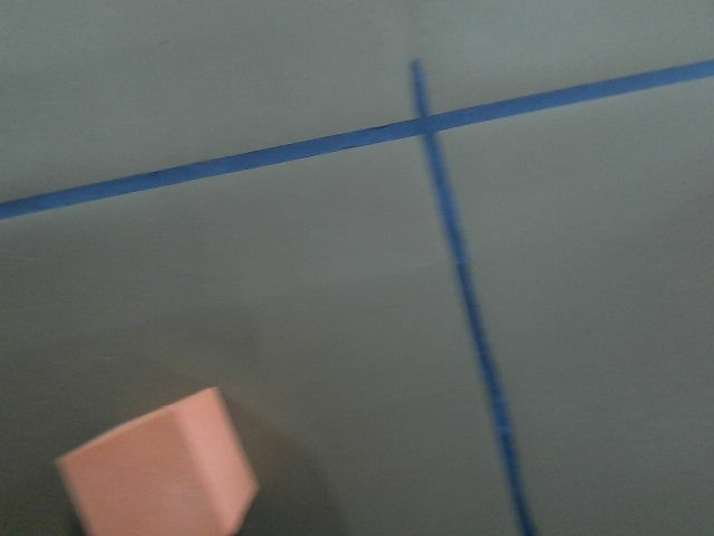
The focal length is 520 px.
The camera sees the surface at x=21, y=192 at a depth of 30.4 cm.
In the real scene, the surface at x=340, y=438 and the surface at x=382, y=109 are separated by 19.3 cm, point to point.
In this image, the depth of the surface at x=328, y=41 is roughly 31.3 cm.
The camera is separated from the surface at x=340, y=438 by 29.4 cm.
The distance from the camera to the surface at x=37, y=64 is 31.1 cm.
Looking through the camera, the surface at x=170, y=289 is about 30.1 cm away.
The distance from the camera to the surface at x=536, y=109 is 31.1 cm.
